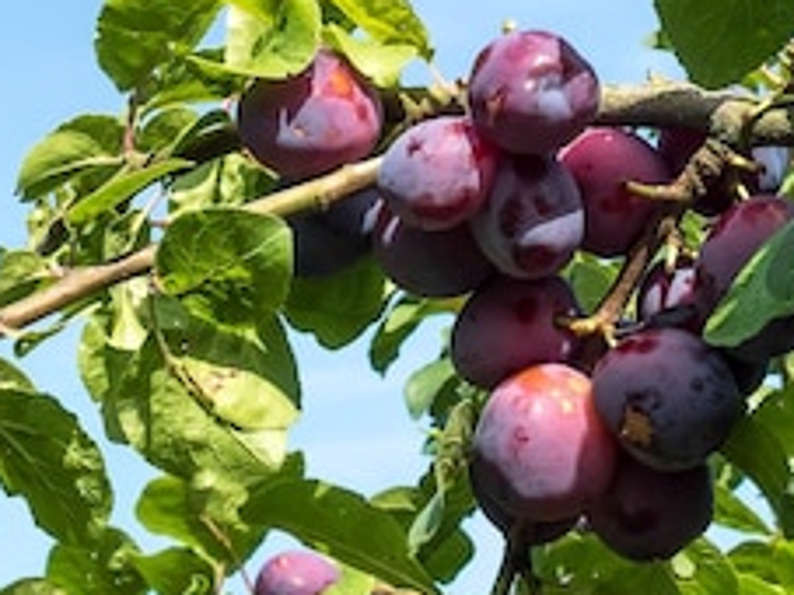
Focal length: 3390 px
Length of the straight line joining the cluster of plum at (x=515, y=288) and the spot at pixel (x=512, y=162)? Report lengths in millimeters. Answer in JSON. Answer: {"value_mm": 37}
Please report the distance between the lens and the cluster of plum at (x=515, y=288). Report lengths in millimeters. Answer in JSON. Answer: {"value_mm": 887}
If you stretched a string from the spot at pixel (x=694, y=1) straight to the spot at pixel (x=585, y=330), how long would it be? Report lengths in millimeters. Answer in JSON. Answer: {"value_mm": 106}
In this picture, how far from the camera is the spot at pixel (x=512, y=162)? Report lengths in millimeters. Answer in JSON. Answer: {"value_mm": 870}
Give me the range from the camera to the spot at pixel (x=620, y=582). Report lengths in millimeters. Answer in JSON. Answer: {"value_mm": 883}
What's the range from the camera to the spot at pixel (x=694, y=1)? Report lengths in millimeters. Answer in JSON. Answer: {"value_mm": 807}
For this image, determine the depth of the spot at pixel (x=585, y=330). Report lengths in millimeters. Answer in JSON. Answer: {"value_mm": 870}
